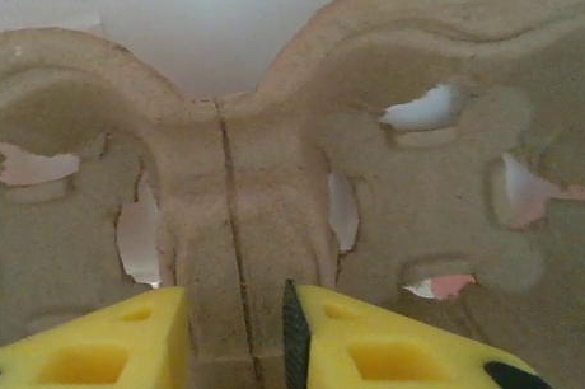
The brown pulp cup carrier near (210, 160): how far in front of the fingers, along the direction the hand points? 12 millimeters
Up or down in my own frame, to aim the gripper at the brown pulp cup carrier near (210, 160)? up
